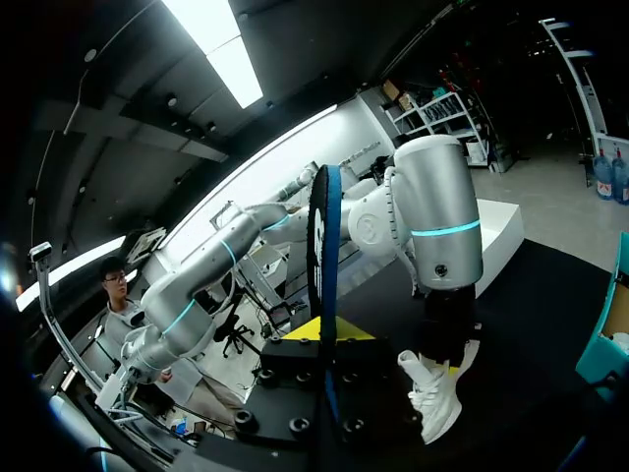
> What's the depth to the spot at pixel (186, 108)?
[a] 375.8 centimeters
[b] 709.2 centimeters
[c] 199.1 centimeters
[c]
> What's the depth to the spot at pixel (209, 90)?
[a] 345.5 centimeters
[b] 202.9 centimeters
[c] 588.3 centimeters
[b]
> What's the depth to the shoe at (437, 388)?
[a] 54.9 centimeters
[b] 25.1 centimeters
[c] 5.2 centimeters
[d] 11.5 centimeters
[b]
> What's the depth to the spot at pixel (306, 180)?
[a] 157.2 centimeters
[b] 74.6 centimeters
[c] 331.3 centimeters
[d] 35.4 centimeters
[a]
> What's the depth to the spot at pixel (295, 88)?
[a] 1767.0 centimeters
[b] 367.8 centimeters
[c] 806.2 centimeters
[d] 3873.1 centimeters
[b]
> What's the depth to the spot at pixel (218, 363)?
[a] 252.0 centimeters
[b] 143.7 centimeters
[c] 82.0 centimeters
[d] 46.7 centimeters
[a]
